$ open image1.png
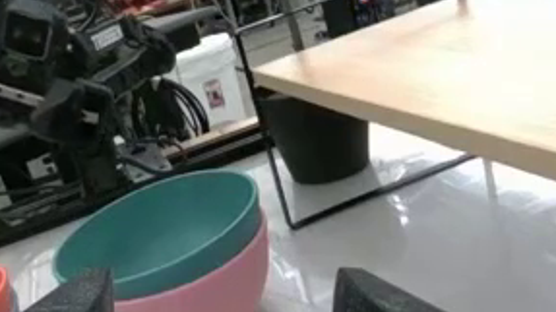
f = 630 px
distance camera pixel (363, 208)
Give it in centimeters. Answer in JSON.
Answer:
{"answer_cm": 55.7}
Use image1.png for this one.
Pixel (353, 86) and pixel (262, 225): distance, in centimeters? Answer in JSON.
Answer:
{"answer_cm": 10.6}
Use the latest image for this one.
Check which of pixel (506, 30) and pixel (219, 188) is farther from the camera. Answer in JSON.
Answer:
{"answer": "pixel (219, 188)"}
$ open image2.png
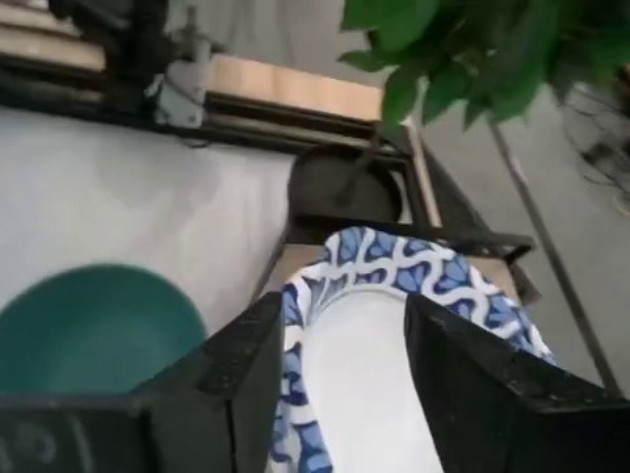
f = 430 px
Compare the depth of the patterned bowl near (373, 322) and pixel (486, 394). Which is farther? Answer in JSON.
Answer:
{"answer": "patterned bowl near (373, 322)"}
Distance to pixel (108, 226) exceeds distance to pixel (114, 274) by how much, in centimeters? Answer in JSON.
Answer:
{"answer_cm": 10.8}
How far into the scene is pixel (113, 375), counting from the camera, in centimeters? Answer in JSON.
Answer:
{"answer_cm": 31.6}
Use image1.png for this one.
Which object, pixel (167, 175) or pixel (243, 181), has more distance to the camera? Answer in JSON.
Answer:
{"answer": "pixel (167, 175)"}
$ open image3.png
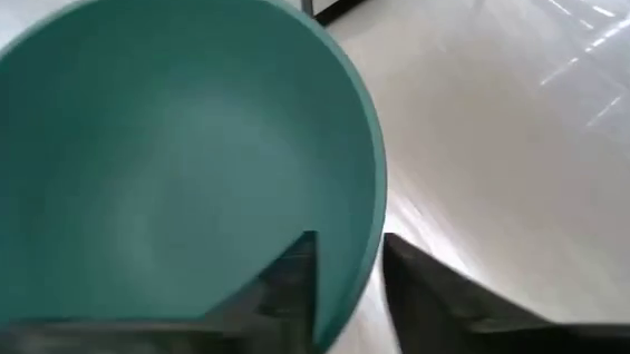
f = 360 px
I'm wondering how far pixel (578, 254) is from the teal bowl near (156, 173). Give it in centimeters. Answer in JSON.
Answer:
{"answer_cm": 20.0}
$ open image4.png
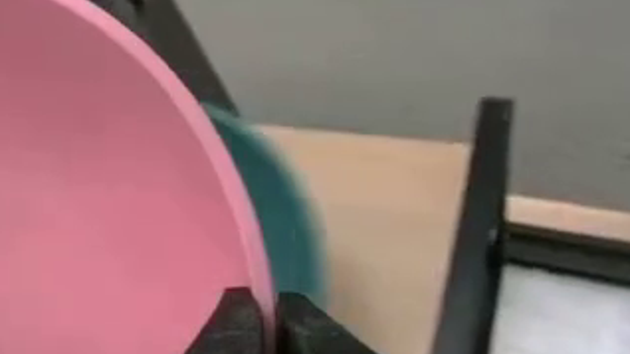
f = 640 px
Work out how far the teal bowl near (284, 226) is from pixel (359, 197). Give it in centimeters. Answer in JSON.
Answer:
{"answer_cm": 5.0}
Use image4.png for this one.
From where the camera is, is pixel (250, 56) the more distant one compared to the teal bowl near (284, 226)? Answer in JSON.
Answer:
{"answer": true}
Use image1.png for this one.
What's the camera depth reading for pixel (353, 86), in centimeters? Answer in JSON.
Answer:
{"answer_cm": 38.1}
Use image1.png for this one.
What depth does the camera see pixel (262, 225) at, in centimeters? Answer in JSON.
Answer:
{"answer_cm": 41.3}
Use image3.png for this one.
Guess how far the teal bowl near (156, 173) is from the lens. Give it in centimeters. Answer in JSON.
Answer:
{"answer_cm": 16.5}
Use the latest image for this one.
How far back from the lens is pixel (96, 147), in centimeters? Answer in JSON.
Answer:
{"answer_cm": 13.2}
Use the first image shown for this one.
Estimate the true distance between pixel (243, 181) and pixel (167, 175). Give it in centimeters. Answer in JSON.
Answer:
{"answer_cm": 33.0}
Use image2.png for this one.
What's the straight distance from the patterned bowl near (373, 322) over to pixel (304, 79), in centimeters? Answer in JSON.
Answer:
{"answer_cm": 49.7}
